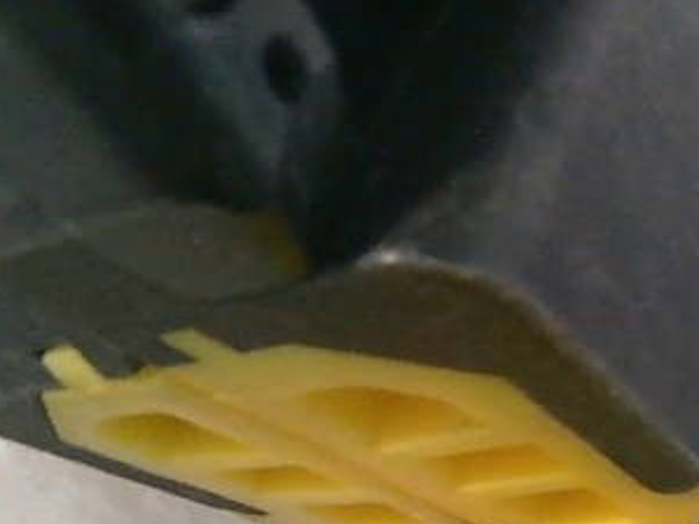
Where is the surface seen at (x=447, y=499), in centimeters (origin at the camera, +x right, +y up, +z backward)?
(0.8, -2.0, -7.4)

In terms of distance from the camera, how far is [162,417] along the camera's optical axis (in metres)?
0.070

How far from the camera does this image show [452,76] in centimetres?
5.1

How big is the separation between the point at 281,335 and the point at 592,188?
0.019 metres

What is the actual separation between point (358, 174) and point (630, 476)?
0.033 m

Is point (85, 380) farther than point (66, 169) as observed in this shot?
Yes

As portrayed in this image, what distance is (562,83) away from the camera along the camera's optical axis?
51mm

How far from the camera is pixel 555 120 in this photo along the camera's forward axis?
49 mm

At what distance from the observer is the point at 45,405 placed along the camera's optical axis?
6.6 cm

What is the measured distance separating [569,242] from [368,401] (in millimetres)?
20

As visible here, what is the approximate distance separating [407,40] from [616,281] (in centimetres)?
1.9

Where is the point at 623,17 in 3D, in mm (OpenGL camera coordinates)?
(17, 16, -58)

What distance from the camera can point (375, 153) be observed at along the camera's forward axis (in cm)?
4.8

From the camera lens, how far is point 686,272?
2.47 inches

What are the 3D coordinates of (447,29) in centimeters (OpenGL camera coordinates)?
(0.6, 1.4, -5.5)

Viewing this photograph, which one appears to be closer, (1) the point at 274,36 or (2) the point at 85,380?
(1) the point at 274,36

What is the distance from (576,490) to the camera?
0.072 meters

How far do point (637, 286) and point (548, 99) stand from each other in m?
0.013

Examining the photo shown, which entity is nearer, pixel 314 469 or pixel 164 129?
pixel 164 129

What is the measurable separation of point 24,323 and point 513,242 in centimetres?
3.1

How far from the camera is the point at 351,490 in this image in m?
0.078
